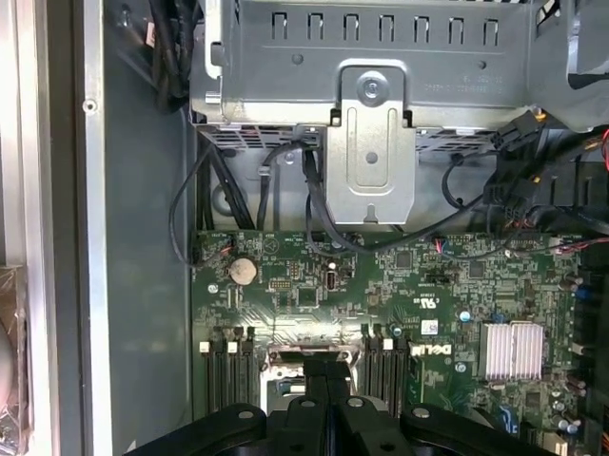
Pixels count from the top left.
The metal drive cage at pixel column 371, row 58 has a depth from the camera of 20 centimetres.
The distance from the camera to pixel column 212, row 305 is 29 centimetres.
The distance between the lens and pixel column 492, row 328 is 29 centimetres.
From the viewpoint of this photo, pixel column 112, row 157 is 15 centimetres away.
Seen from the camera, of pixel column 46, row 225 and pixel column 524, row 51 the further one is pixel column 46, row 225.
The picture puts pixel column 173, row 283 at a depth of 25 centimetres.
Relative to the camera, pixel column 76, row 420 sits at a depth of 14 centimetres.
